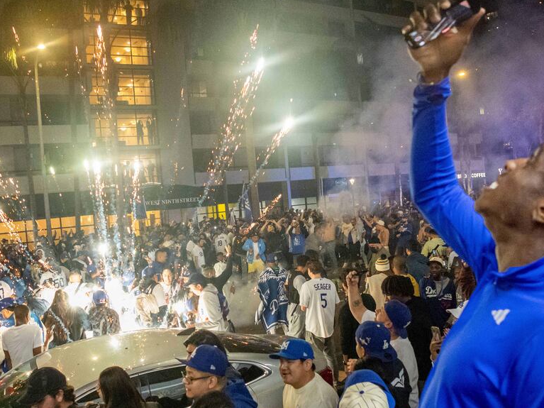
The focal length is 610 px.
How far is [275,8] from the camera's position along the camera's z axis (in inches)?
1749

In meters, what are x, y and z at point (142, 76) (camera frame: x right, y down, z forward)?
(-9.99, -9.74, 46.48)

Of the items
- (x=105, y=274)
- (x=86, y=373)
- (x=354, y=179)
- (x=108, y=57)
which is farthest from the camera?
(x=354, y=179)

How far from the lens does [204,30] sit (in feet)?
148

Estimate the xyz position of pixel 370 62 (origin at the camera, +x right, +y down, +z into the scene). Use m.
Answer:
(9.32, -13.58, 60.82)

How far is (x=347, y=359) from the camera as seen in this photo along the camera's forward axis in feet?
21.1

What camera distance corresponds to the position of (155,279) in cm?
1151

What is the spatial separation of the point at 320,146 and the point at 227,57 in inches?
469

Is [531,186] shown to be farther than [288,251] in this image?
No

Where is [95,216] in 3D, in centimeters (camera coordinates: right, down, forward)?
(-1281, 89, 4278)

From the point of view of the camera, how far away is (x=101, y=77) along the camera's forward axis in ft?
144

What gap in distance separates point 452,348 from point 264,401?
16.7ft

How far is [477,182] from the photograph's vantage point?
65.1m

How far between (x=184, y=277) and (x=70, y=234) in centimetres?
2107

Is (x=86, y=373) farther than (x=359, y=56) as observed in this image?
No

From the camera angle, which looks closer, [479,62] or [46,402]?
[46,402]

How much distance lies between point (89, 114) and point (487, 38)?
46.5 metres

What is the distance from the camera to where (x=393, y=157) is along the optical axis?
58941 mm

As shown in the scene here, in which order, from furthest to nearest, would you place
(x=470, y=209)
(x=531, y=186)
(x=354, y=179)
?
1. (x=354, y=179)
2. (x=470, y=209)
3. (x=531, y=186)

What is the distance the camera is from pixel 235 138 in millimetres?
48227

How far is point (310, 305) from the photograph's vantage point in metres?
9.31

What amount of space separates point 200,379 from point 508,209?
10.6ft

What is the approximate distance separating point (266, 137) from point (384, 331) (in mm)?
46284
